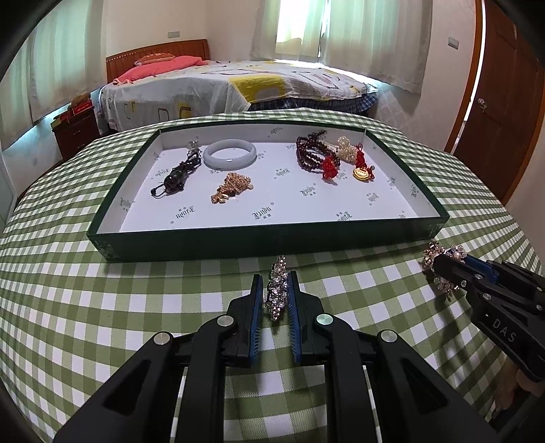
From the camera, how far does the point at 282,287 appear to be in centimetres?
12.8

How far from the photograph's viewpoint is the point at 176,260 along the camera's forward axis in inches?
5.82

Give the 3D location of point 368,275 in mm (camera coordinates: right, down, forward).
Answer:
(74, 38, 152)

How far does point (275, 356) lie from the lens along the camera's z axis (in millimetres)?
108

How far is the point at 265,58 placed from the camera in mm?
1574

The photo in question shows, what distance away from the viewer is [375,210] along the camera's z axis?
0.206 meters

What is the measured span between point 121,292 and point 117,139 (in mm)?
376

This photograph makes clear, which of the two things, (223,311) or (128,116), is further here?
(128,116)

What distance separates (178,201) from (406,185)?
0.266 metres

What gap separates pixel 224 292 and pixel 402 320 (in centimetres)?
13.4

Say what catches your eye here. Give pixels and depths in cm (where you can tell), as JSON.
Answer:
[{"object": "table", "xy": [101, 306]}, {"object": "green tray", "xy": [273, 239], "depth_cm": 14.2}, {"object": "silver brooch", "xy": [276, 288], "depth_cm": 12.6}]

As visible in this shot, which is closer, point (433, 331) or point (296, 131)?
point (433, 331)

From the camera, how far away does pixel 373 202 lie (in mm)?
214

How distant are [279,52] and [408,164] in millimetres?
1896

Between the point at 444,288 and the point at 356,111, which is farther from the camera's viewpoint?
the point at 356,111

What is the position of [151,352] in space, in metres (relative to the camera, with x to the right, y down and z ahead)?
(-0.043, 0.043, 0.053)

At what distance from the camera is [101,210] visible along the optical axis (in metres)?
0.133

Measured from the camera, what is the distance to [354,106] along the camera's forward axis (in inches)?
44.10
